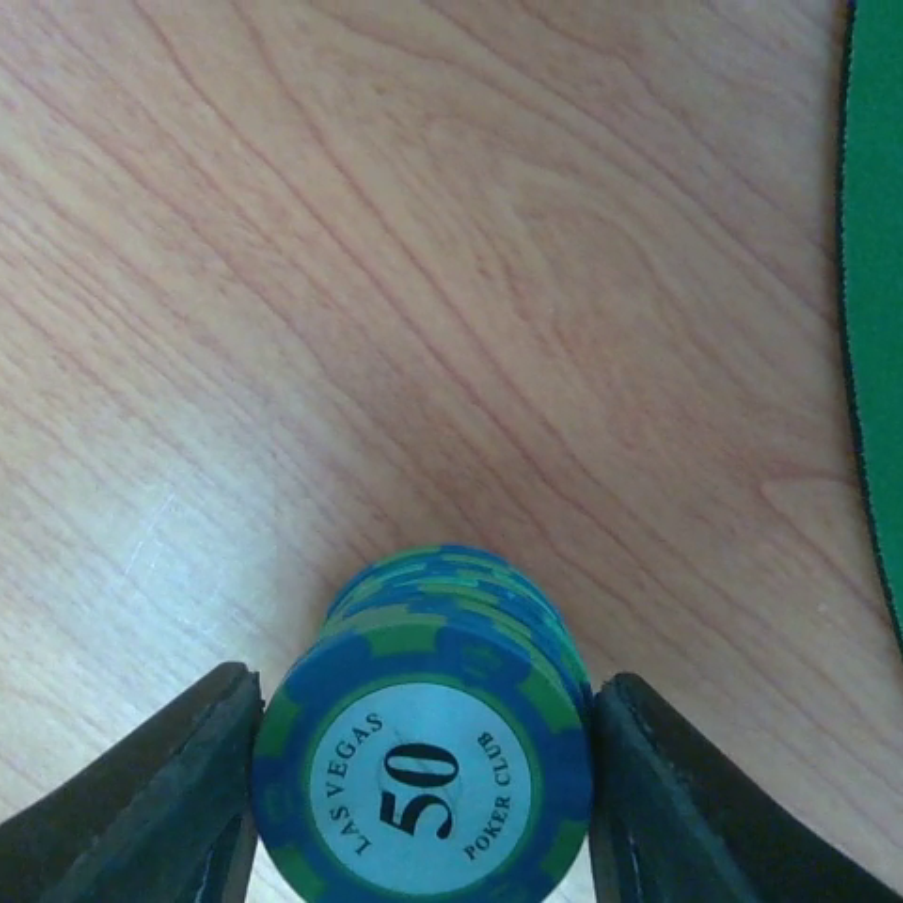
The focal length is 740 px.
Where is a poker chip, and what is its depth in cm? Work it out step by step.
Pixel: (422, 766)
Opposite edges: (262, 724), (587, 724)
Size in the image = 587 − 262 = 325 px
Actual size ≈ 3.7 cm
Distance = focal length × actual size ÷ size in the image = 740 × 3.7 ÷ 325 = 8.4 cm
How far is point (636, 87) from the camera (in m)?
0.104
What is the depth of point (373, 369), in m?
0.109
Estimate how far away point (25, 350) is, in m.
0.110
